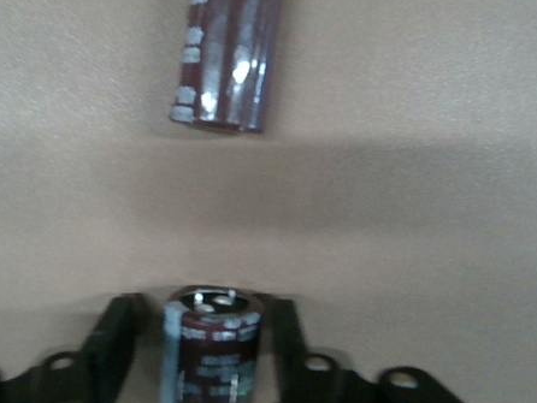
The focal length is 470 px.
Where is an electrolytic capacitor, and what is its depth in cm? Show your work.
Position in the image: (210, 369)
Edge pixels: (162, 365), (256, 370)
Span in the image = √((256 − 162)² + (370 − 365)²) = 94 px
Real span ≈ 2.8 cm
Distance = focal length × real span / span in the image = 470 × 2.8 / 94 = 14.0 cm
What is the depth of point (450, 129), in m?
0.160
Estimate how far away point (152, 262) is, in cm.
15.8
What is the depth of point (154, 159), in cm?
15.6
